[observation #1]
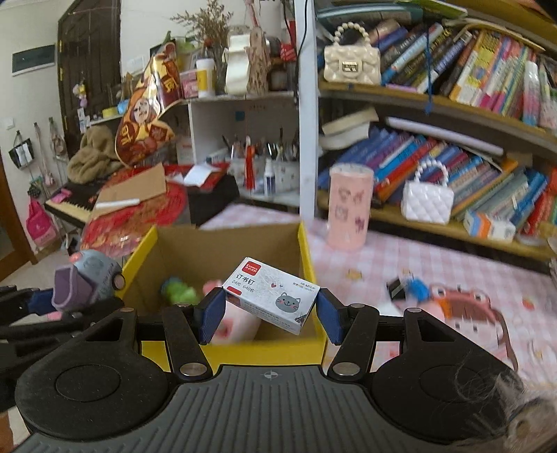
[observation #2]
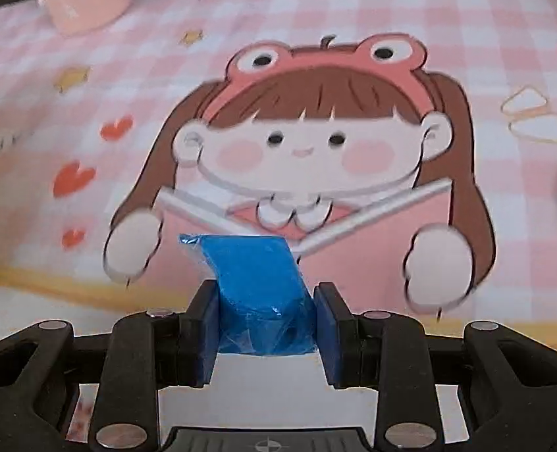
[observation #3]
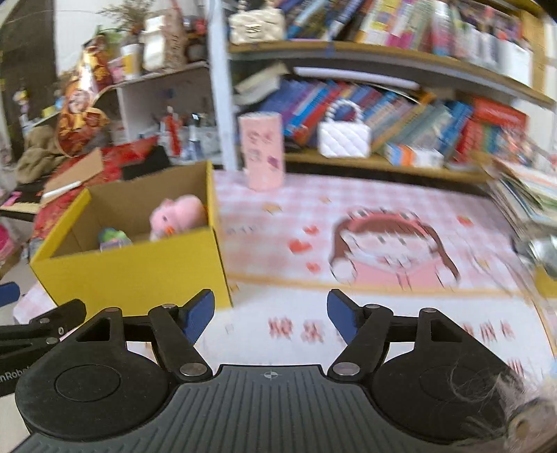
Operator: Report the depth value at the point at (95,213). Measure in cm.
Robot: Roughly 39.4 cm from the viewpoint.
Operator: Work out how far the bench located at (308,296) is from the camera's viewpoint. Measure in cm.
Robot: 31.5 cm.
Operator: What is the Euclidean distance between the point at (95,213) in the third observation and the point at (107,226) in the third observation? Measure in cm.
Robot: I get 3.5 cm.
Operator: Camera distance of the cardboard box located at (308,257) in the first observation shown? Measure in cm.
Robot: It's roughly 30.5 cm from the lens.
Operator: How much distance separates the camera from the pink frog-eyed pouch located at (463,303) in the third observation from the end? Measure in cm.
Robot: Roughly 35.4 cm from the viewpoint.
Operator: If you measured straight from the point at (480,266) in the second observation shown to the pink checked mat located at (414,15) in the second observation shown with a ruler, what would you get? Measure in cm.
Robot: The distance is about 21.5 cm.
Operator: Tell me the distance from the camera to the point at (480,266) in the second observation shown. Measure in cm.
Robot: 21.4 cm from the camera.
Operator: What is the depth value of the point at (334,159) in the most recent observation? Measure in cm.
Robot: Roughly 60.2 cm.
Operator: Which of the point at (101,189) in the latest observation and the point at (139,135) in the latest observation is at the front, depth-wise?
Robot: The point at (101,189) in the latest observation is nearer.
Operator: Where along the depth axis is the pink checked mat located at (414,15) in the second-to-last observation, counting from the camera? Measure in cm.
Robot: Approximately 33.7 cm.
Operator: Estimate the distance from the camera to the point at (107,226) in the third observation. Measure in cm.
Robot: The camera is 41.6 cm from the point at (107,226) in the third observation.
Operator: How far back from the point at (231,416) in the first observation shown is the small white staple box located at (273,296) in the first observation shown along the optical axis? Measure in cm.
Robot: That's about 9.6 cm.
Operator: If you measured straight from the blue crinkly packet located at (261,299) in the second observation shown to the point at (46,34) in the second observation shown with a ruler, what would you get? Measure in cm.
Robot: Approximately 46.0 cm.
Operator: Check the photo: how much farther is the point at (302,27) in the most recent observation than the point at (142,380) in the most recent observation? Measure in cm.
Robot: Close to 42.9 cm.
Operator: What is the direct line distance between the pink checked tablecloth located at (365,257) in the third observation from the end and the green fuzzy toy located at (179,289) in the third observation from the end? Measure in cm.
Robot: My estimate is 35.0 cm.
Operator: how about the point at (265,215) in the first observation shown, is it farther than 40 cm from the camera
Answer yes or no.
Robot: Yes.
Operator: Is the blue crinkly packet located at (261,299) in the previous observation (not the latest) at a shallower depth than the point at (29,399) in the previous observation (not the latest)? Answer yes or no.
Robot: No.
